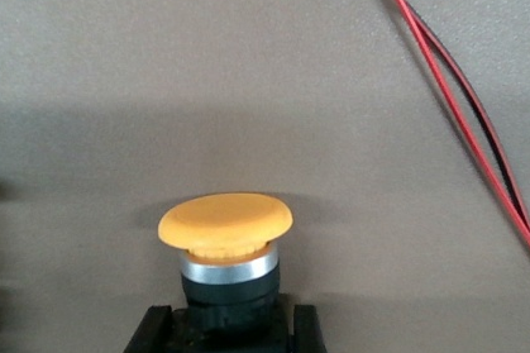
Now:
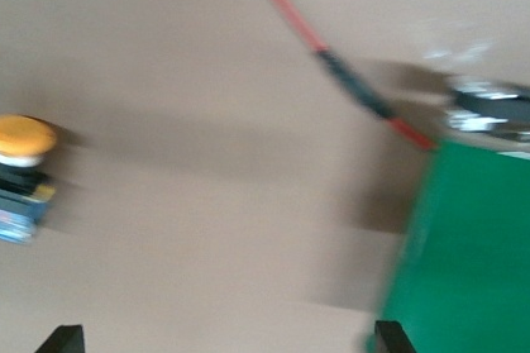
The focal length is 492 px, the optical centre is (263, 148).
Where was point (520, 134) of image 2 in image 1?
out of view
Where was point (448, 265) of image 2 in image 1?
out of view
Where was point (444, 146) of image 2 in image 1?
out of view
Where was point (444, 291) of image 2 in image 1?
out of view
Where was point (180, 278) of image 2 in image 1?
out of view
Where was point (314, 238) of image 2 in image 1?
out of view
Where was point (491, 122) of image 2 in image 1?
out of view
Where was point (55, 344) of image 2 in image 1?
on the gripper
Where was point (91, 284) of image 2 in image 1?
out of view
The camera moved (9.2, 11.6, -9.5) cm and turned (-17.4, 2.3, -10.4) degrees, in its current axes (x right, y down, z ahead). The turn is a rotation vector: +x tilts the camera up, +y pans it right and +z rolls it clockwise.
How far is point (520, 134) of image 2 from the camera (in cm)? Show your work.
Match in image 1: out of view, so can't triangulate
Depth ≈ 24.7 cm
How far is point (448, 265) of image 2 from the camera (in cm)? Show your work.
Match in image 1: out of view, so can't triangulate
Depth ≈ 26.9 cm
